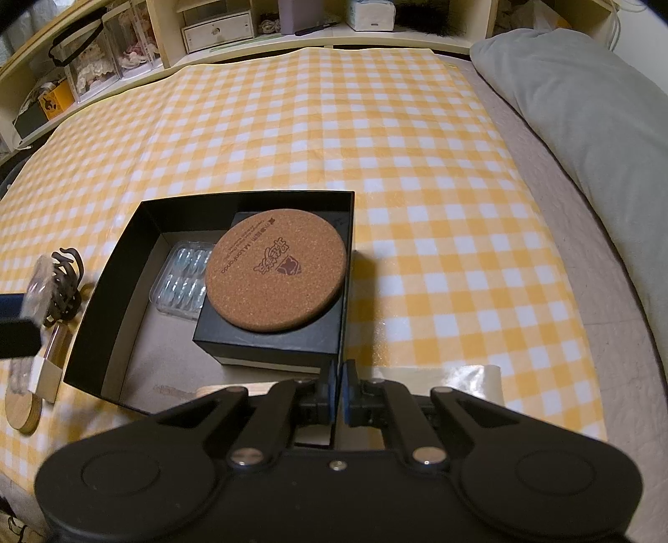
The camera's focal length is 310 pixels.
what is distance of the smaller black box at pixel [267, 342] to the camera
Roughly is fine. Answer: Its depth is about 18 cm.
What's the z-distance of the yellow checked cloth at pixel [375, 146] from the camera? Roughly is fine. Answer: About 34 cm.
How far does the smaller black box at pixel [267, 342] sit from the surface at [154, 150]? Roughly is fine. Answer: 37 cm
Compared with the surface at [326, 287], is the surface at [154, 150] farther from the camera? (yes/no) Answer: yes
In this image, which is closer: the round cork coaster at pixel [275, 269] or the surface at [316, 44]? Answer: The round cork coaster at pixel [275, 269] is closest.
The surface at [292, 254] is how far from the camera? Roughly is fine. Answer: Around 20 cm.
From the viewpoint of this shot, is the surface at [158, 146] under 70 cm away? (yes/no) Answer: yes
